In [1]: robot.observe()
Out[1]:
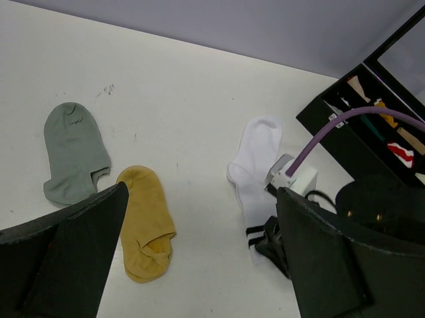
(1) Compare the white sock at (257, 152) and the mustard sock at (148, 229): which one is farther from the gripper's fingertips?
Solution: the white sock
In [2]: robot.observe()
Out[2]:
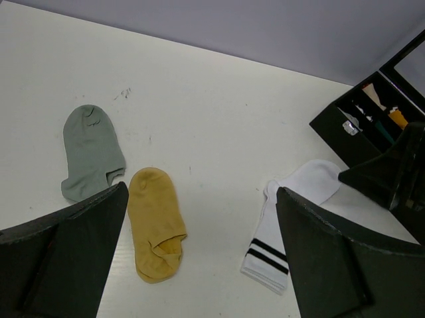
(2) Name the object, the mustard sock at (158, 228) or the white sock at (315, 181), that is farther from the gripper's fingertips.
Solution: the white sock
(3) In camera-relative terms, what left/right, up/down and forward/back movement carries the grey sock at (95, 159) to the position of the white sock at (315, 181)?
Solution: right 0.383 m; down 0.045 m; forward 0.124 m
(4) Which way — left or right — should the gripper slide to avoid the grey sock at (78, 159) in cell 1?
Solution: right
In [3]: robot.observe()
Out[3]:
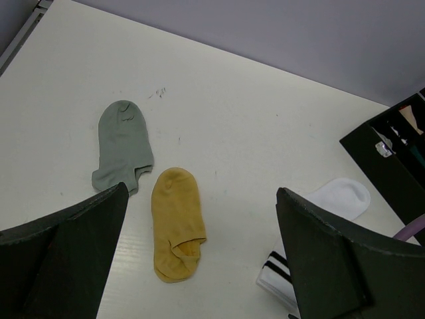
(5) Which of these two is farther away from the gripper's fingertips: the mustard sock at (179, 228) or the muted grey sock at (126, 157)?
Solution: the muted grey sock
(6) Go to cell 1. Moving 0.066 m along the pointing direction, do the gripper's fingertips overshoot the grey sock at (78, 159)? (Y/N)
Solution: N
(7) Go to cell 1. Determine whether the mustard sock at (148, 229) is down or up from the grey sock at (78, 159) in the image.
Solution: down
